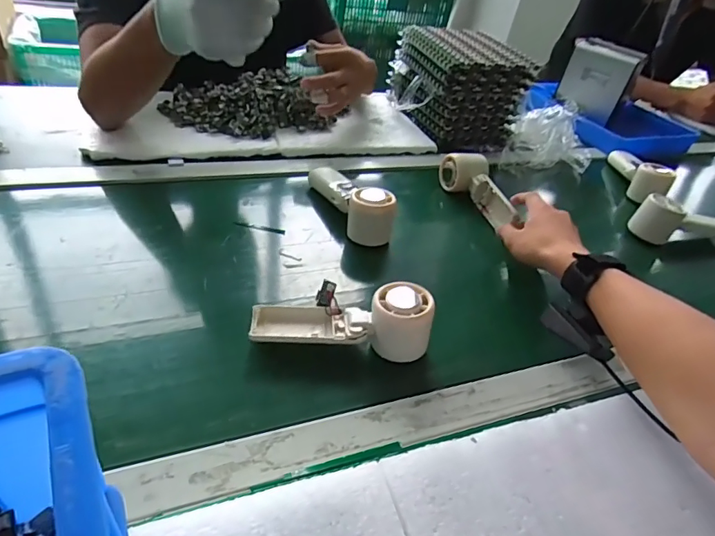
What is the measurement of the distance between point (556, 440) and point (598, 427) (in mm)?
42

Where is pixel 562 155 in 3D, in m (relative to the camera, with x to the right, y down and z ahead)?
(0.384, -0.210, 0.888)

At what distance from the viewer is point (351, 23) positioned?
2545 millimetres

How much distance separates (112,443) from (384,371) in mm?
228

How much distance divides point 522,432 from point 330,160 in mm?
529

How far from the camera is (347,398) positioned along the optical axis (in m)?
0.415

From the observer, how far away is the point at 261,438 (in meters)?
0.362

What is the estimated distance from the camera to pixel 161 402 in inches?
14.87

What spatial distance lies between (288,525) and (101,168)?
548mm

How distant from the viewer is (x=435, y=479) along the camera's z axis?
0.318 metres

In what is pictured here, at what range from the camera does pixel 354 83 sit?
0.772 metres

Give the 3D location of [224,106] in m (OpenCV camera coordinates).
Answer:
(-0.211, -0.256, 0.753)

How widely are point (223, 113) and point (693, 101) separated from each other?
117.6cm

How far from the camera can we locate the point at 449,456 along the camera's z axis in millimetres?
333

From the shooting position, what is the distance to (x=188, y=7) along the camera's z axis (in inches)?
18.29

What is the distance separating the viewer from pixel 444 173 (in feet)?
2.392

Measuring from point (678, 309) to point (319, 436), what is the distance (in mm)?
280

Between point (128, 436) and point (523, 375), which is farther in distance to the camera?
point (523, 375)

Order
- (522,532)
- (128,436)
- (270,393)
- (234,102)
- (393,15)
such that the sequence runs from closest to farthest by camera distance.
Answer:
1. (522,532)
2. (128,436)
3. (270,393)
4. (234,102)
5. (393,15)

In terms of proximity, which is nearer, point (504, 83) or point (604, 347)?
point (604, 347)

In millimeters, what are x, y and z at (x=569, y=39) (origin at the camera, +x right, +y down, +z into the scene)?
(630, -679, 1410)

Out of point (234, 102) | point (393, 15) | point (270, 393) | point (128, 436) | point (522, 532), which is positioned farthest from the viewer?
point (393, 15)
